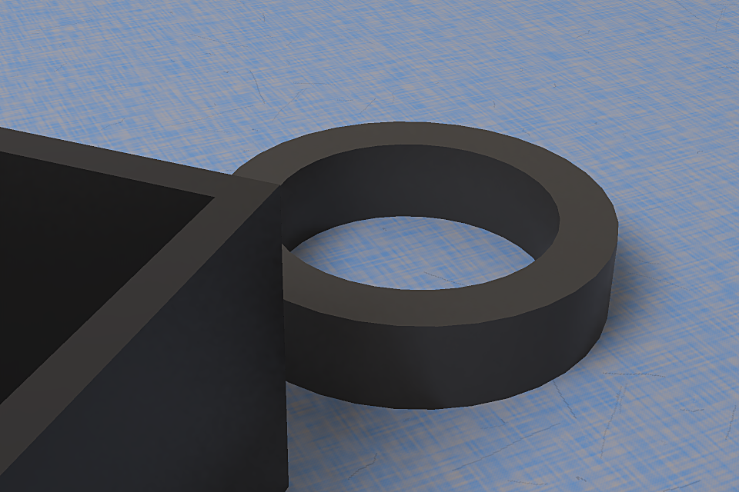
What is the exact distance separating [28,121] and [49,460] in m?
0.269

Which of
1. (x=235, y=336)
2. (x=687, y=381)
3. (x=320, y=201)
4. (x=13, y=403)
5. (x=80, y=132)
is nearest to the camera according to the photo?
(x=13, y=403)

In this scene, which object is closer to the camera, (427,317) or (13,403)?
(13,403)

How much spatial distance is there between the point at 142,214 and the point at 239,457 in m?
0.050

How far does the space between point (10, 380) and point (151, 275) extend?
8.6 centimetres

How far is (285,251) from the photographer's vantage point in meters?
0.312

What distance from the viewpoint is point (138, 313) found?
199mm

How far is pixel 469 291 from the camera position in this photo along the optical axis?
0.297 metres

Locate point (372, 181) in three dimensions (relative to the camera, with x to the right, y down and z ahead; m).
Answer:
(0.001, -0.019, 0.367)

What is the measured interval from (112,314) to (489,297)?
11.8 centimetres

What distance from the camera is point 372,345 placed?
28.9cm

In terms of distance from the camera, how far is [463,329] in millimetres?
286

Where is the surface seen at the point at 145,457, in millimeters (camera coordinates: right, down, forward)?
(-37, 35, 206)

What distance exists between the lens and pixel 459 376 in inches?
11.55

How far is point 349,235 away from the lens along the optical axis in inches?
14.37

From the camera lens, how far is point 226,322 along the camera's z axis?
0.225 meters

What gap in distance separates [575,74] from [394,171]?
12.7 centimetres

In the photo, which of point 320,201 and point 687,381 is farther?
point 320,201

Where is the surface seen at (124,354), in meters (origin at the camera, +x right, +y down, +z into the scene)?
(-0.037, 0.017, 0.192)

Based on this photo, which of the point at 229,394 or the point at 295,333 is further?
the point at 295,333

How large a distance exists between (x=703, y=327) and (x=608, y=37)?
0.198m

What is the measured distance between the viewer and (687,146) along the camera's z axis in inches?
16.39

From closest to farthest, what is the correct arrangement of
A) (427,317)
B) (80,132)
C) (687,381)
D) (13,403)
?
(13,403) < (427,317) < (687,381) < (80,132)
